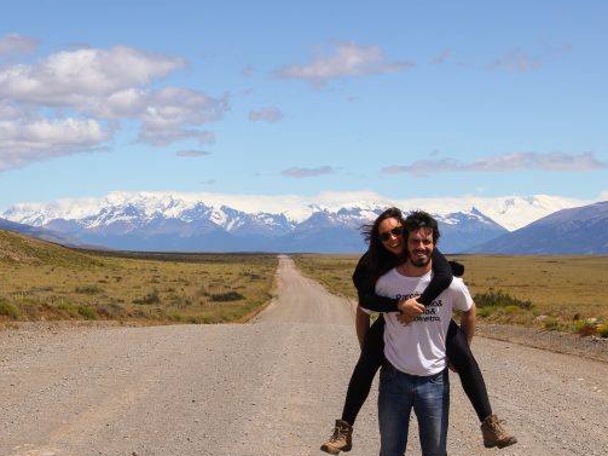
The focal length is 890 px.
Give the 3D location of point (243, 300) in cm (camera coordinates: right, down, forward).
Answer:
(-417, 500, 6106)

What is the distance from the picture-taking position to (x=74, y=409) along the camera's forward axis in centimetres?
1195

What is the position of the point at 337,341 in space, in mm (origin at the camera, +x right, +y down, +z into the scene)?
(913, 3132, 24675)

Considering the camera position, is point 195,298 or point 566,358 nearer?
point 566,358

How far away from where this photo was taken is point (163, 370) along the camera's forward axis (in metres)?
16.6

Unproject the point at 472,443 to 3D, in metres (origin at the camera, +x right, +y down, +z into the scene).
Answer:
(1.96, 2.53, 10.70)

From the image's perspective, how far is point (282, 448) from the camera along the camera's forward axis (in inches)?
387

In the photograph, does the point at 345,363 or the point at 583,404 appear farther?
the point at 345,363

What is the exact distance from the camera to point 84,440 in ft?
32.4

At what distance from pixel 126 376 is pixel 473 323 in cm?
959

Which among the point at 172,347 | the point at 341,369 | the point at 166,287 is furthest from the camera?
the point at 166,287

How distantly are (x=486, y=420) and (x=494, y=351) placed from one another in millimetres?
18684

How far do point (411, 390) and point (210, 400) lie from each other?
6.70 metres

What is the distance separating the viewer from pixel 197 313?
46.6 m

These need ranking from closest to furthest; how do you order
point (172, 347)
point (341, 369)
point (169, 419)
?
point (169, 419) → point (341, 369) → point (172, 347)

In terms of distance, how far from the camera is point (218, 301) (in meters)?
58.6

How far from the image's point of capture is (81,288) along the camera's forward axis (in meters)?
60.7

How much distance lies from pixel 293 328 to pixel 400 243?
2309 centimetres

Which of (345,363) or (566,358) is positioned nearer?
(345,363)

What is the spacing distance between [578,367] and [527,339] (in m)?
9.21

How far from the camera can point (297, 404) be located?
13063mm

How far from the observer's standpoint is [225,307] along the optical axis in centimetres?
5262

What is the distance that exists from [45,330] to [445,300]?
22.0 metres
